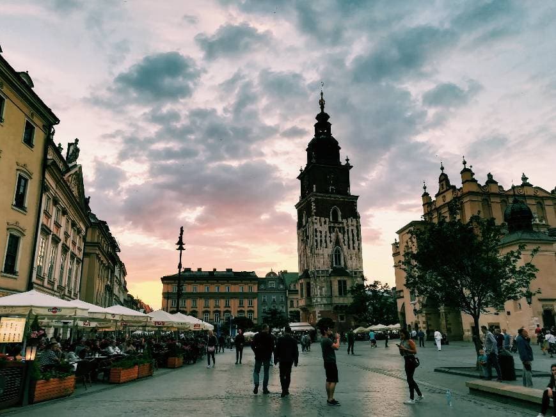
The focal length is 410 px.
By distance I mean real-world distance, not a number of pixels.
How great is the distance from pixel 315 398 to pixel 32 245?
1908 cm

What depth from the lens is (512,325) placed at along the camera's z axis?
3476cm

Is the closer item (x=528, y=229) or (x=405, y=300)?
(x=528, y=229)

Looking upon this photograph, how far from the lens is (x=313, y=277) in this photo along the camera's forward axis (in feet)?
245

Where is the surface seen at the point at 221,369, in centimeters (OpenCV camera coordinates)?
(-265, 759, 1922)

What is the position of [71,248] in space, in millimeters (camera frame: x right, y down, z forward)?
(-16573, 3222, 32801)

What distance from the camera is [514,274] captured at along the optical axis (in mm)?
17881

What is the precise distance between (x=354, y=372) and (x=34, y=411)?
40.2ft

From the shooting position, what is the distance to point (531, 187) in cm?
5040

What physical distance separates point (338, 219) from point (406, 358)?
69.9m

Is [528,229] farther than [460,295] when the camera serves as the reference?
Yes

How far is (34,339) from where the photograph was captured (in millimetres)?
10691

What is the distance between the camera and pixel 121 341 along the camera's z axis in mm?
22118

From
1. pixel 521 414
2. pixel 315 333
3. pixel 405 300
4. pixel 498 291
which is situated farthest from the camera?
pixel 315 333

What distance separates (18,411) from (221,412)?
4.33 m

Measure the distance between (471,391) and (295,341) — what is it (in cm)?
490

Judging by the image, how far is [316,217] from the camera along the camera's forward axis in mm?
77379

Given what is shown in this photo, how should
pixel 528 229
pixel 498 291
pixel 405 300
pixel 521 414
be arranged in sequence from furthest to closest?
pixel 405 300 > pixel 528 229 > pixel 498 291 > pixel 521 414

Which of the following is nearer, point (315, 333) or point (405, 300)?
point (405, 300)

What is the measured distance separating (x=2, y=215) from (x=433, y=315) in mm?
42919

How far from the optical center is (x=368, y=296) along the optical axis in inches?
2717

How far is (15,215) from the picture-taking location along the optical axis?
20585mm

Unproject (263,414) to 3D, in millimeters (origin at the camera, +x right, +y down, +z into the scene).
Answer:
(-273, 4016, 7933)
